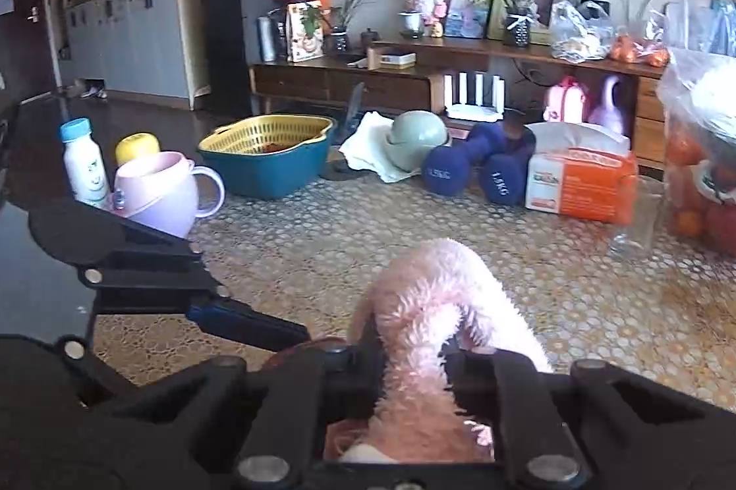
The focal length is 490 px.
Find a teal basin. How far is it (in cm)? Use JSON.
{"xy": [269, 159], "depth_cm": 58.5}
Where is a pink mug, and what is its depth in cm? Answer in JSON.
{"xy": [157, 192], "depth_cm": 48.6}
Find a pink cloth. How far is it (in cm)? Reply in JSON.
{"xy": [441, 284], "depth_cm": 12.8}
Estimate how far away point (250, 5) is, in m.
2.465
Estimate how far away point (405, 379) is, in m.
0.099
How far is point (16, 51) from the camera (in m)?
3.664
